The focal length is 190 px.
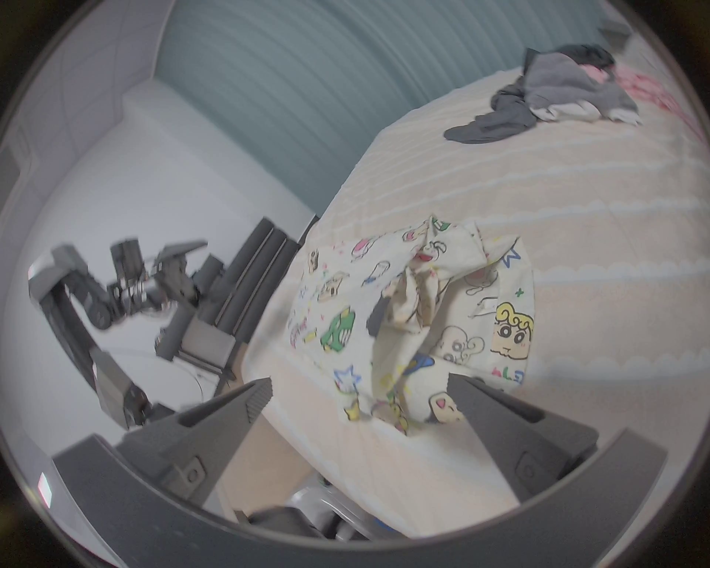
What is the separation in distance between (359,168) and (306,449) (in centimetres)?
89.6

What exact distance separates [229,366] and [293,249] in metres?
1.470

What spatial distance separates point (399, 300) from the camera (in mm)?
143

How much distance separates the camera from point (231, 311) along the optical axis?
1538 mm

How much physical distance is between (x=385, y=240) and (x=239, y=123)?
223.5 centimetres

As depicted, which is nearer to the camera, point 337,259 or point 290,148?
point 337,259

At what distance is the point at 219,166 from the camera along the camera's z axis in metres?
1.477

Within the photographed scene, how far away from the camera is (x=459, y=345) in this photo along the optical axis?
0.140 metres

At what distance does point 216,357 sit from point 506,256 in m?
2.303

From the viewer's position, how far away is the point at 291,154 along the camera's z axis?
162.5 cm

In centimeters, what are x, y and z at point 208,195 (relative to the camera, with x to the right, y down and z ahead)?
(-145.2, -88.9, 151.5)

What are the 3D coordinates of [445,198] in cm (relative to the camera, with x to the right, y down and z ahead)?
(13.8, -13.0, 25.9)

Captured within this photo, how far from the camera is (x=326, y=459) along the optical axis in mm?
154

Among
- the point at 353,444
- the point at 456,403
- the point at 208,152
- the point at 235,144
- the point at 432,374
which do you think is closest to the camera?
the point at 456,403

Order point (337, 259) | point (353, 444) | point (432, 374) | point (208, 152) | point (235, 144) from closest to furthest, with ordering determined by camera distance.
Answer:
point (432, 374)
point (353, 444)
point (337, 259)
point (208, 152)
point (235, 144)

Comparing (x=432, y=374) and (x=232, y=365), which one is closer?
(x=432, y=374)

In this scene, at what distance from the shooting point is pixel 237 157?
1.591 m

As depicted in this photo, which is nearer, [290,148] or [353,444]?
[353,444]

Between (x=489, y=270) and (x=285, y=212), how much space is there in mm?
2228

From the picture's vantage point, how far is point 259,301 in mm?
1734

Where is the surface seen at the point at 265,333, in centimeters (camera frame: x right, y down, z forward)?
(-20.9, 11.5, 41.9)

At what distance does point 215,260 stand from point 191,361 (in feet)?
3.373

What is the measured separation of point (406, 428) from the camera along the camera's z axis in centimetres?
11.1
